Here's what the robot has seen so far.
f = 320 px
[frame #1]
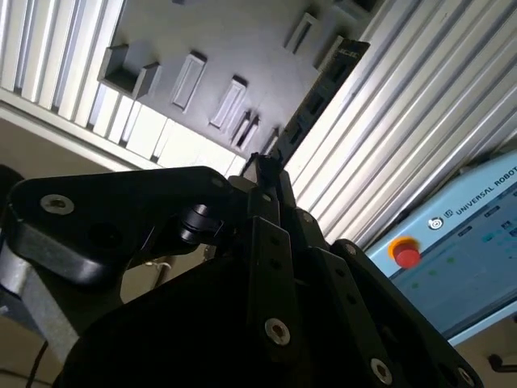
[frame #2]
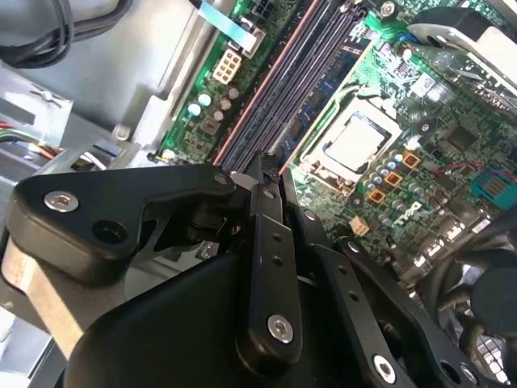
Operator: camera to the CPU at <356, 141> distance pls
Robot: approx. 23.0 cm
